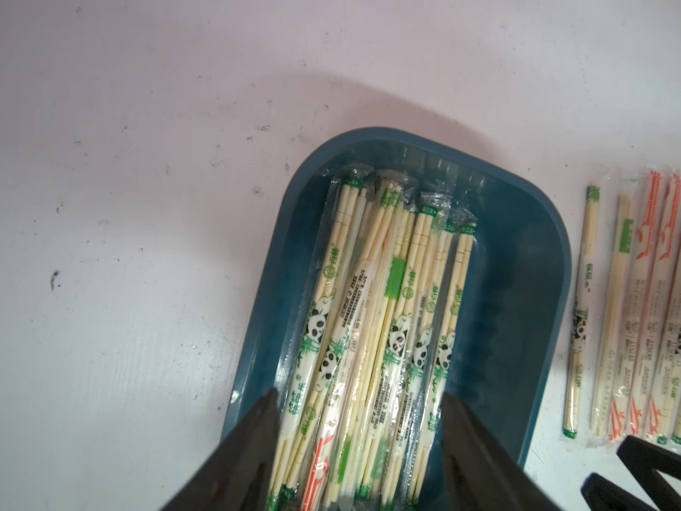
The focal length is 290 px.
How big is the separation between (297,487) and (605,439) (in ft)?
0.86

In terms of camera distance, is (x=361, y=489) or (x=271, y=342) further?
(x=361, y=489)

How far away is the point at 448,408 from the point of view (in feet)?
0.29

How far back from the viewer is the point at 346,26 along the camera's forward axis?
186mm

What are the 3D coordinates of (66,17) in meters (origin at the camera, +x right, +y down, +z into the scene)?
(-0.152, -0.125, 0.166)

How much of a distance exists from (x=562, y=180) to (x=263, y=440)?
10.25 inches

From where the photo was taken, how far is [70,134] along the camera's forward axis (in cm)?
17.1

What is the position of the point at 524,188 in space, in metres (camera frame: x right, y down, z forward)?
(0.100, -0.034, 0.149)

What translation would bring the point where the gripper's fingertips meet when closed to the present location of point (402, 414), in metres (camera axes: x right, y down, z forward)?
(0.039, 0.055, 0.105)

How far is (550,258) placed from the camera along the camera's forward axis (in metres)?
0.15

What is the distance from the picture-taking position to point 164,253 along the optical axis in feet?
0.60

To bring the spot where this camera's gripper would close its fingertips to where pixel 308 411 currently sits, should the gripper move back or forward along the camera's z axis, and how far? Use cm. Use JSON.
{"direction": "forward", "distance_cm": 9.6}

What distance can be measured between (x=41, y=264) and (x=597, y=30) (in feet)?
1.36

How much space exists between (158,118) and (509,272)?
23.5cm

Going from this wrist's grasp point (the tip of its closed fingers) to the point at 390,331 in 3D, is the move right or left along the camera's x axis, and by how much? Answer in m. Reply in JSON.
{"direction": "right", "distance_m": 0.030}

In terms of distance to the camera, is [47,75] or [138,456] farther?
[138,456]

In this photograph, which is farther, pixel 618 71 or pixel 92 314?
pixel 618 71

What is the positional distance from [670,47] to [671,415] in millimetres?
304

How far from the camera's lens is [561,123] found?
213mm

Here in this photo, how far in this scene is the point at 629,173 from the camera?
0.22 m

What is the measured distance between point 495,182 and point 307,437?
191 millimetres

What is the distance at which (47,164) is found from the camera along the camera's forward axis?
170 millimetres

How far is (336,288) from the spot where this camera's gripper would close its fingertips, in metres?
0.10

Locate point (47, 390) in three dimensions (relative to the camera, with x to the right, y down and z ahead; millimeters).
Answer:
(-173, 75, 180)

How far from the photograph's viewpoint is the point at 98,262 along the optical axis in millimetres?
178

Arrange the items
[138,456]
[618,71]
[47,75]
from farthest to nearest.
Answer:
1. [618,71]
2. [138,456]
3. [47,75]

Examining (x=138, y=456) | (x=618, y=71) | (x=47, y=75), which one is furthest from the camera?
(x=618, y=71)
